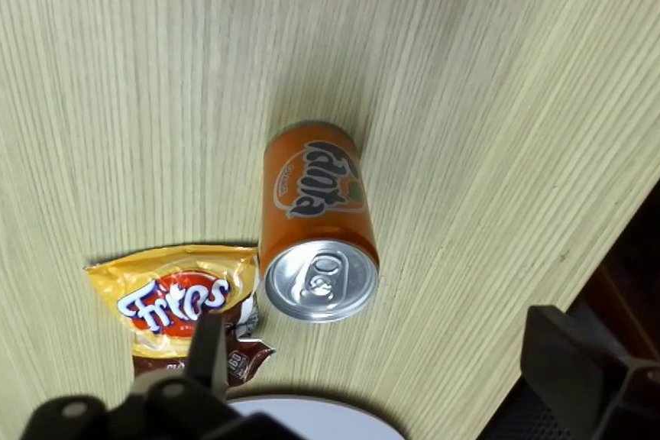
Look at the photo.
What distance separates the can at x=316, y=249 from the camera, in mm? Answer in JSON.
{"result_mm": 253}

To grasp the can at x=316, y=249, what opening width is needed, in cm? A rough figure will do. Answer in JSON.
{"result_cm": 5}

